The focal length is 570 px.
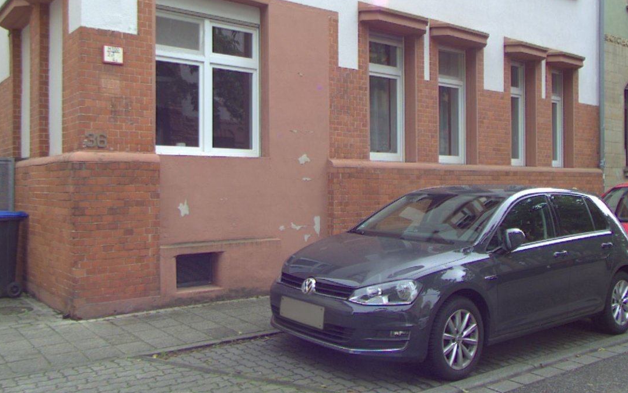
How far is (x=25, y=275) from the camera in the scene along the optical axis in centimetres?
699

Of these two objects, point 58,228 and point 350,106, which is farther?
point 350,106

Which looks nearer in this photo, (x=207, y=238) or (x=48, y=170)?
(x=48, y=170)

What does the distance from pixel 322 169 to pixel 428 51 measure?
10.0 feet

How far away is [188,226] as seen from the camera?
6.78m

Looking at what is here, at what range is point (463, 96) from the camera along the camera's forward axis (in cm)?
1061

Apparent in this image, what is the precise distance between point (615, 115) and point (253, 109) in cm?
1007

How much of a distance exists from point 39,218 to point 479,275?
4.83 m

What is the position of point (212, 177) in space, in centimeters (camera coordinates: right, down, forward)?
(-126, -23, 698)

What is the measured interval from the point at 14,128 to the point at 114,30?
3.30 meters

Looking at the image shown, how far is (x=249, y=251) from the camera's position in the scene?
720 cm

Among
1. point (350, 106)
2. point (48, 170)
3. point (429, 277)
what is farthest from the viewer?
point (350, 106)

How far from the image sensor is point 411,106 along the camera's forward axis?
946 centimetres

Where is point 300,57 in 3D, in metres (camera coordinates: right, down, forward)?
(-0.20, -1.83, 7.86)

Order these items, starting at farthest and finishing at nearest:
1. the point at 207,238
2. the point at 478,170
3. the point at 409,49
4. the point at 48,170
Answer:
the point at 478,170 > the point at 409,49 > the point at 207,238 > the point at 48,170

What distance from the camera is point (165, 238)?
654 cm

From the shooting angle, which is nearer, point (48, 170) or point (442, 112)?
point (48, 170)

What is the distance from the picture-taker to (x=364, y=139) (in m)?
8.91

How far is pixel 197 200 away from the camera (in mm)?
6825

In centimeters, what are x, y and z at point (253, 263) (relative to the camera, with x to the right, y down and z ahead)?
(-77, 81, 725)

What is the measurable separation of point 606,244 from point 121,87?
524 cm

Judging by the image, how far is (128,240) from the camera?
612cm

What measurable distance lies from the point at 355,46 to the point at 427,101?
1.75m
